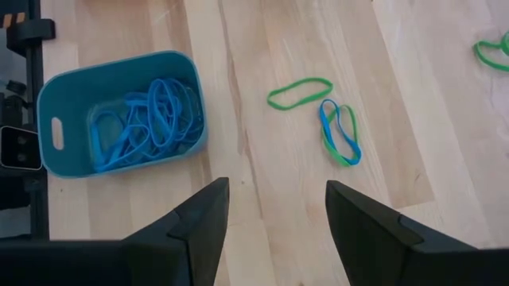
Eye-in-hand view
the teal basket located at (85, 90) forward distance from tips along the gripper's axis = 7.0 in
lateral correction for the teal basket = Left
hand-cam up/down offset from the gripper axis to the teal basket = Up by 0.6 in
